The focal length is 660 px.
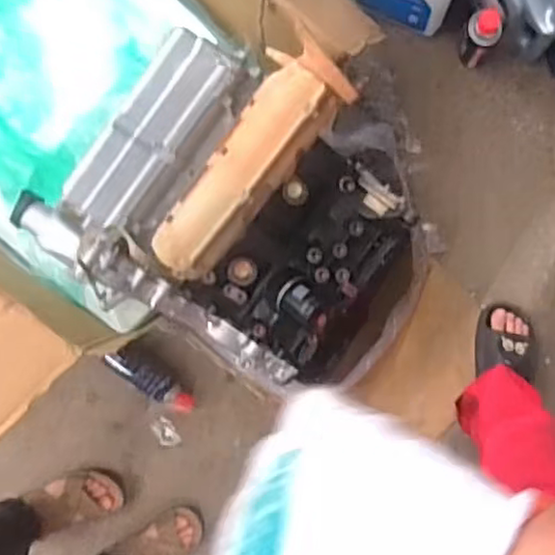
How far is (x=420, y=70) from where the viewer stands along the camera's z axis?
50.97 inches

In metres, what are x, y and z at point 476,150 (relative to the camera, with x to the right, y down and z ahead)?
(0.396, -0.246, 1.276)

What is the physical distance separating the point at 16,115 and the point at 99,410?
55.3cm

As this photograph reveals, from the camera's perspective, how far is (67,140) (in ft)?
4.10

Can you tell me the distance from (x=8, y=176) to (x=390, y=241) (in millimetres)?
649

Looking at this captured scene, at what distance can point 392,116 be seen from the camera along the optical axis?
4.322 ft

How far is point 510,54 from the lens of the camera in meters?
1.24

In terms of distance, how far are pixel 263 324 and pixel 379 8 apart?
1.990 ft

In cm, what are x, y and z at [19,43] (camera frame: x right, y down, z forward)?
(-39.4, -36.8, 123.9)

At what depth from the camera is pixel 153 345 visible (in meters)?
1.32

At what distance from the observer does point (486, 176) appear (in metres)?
1.26

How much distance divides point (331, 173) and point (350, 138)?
0.350ft

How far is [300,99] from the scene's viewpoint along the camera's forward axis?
901 millimetres

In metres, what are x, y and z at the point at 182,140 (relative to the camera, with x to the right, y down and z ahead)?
(-0.118, -0.186, 1.009)

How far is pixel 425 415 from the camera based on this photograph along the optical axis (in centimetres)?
128.3

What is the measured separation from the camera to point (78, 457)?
141.7cm

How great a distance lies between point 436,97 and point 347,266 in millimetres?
455
